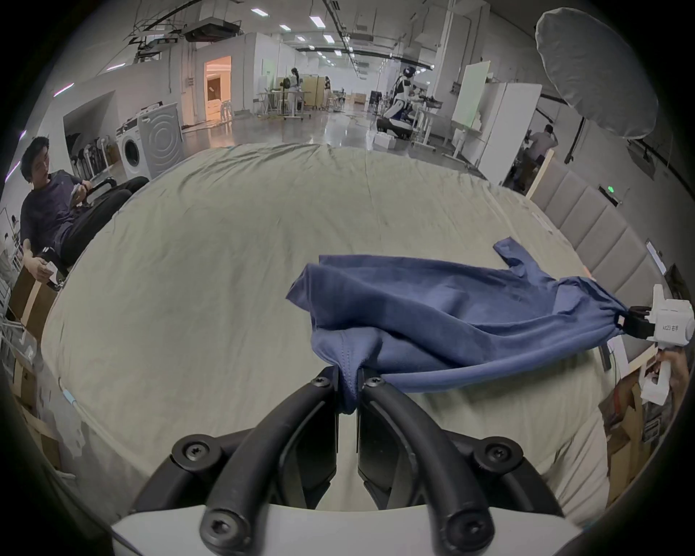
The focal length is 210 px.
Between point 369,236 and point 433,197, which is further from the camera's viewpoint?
point 433,197

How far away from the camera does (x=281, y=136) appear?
2816 millimetres

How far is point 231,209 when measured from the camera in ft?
1.358

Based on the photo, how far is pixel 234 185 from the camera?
49.4cm

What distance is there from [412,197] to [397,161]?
13.92 inches

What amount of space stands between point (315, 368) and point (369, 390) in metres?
0.165

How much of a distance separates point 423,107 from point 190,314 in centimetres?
457.2

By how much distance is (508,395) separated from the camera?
0.706ft

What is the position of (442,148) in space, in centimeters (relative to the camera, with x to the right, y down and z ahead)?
(197.3, -273.4, 346.4)

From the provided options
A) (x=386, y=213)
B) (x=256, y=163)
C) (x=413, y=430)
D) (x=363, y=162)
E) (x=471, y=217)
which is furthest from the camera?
(x=363, y=162)

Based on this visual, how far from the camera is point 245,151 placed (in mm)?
707

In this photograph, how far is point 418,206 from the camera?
51.9cm

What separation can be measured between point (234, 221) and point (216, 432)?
1.255 feet

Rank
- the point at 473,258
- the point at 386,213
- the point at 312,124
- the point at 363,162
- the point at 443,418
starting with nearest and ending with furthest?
1. the point at 443,418
2. the point at 473,258
3. the point at 386,213
4. the point at 363,162
5. the point at 312,124

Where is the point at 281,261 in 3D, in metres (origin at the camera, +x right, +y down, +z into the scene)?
(-0.109, -0.029, 0.329)

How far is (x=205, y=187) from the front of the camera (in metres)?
0.483

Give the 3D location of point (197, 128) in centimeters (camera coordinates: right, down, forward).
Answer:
(-413.5, -413.4, 362.0)

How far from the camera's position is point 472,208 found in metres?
0.591

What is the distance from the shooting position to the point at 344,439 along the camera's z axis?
18.2cm

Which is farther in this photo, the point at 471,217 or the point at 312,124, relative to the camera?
the point at 312,124

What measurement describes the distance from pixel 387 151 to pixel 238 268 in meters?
2.933

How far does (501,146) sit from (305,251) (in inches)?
133.72

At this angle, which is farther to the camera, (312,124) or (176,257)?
(312,124)
